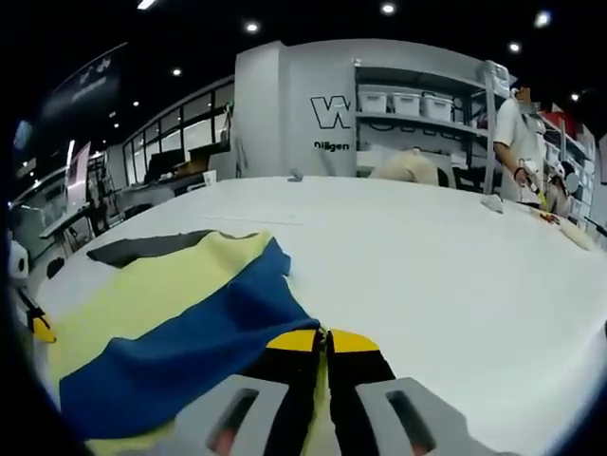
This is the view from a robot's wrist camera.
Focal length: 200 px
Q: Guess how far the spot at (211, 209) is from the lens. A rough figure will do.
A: 53 centimeters
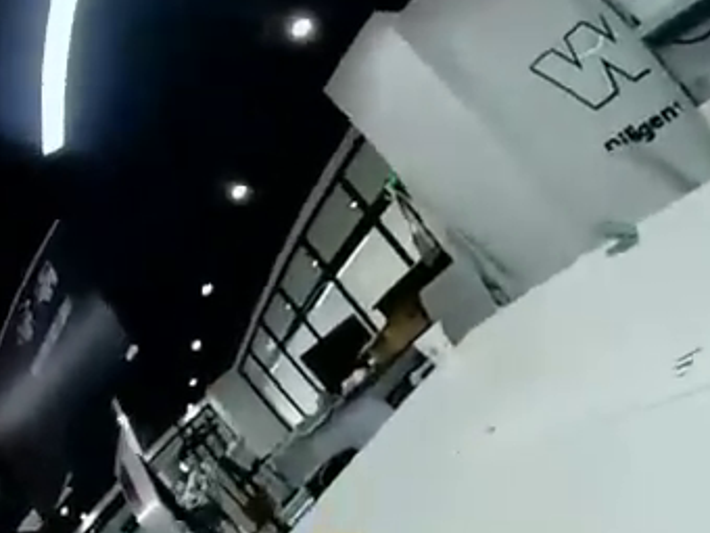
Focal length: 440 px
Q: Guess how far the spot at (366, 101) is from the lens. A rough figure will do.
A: 296 centimeters
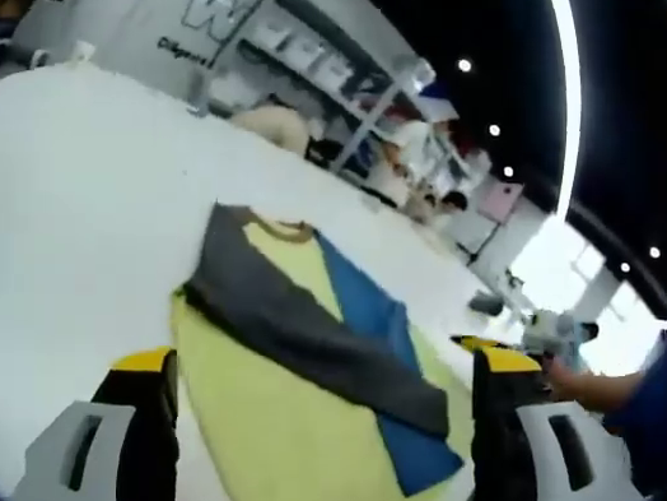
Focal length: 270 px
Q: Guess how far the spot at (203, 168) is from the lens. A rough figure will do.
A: 47 centimeters
